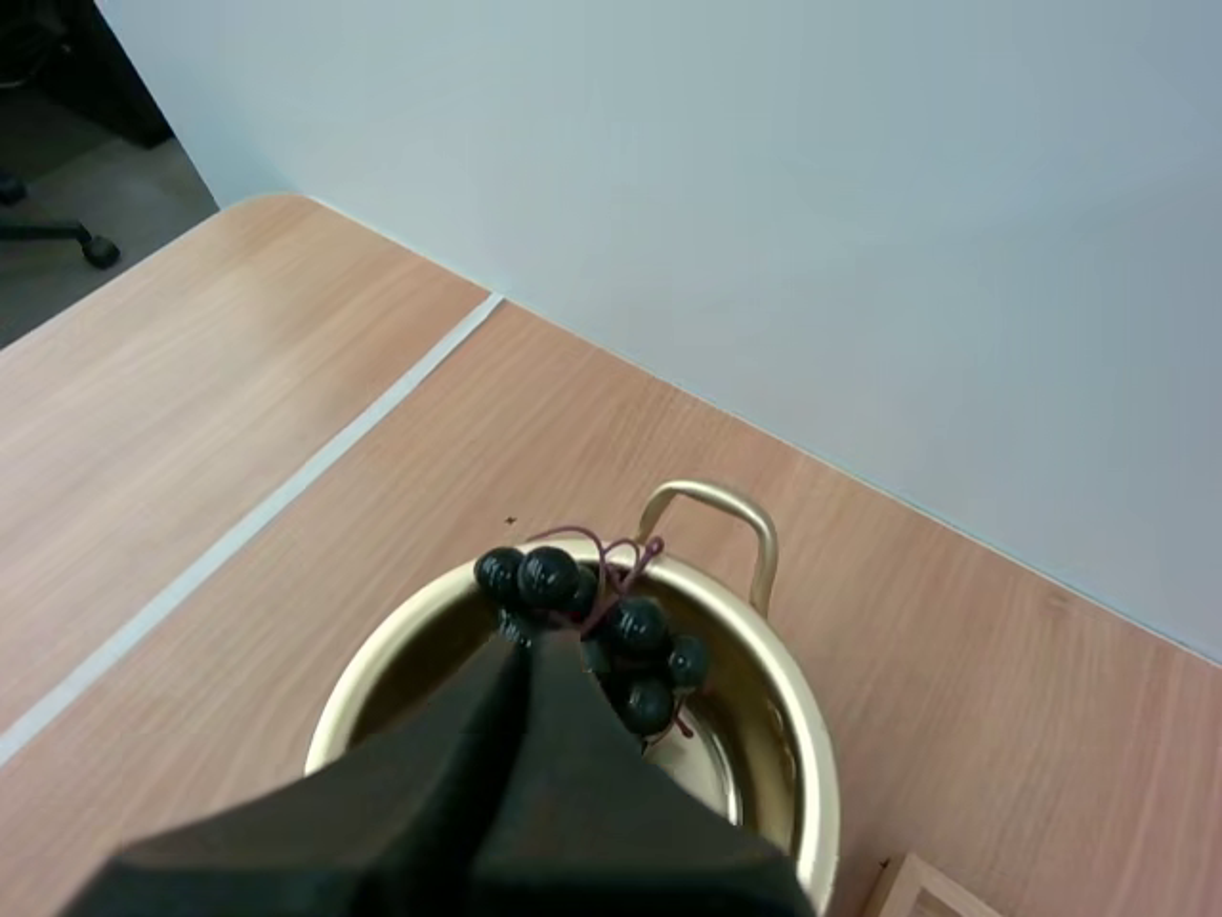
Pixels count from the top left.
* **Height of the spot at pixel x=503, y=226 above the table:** 2.2 inches
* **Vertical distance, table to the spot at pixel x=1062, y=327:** 5.2 inches
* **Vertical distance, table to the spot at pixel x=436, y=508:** 0.0 inches
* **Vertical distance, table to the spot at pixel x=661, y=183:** 4.9 inches
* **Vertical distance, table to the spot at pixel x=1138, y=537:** 2.1 inches
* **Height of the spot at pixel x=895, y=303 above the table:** 4.4 inches
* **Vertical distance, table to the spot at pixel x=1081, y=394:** 4.2 inches
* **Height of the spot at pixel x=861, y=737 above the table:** 0.0 inches
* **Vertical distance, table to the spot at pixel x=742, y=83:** 6.9 inches
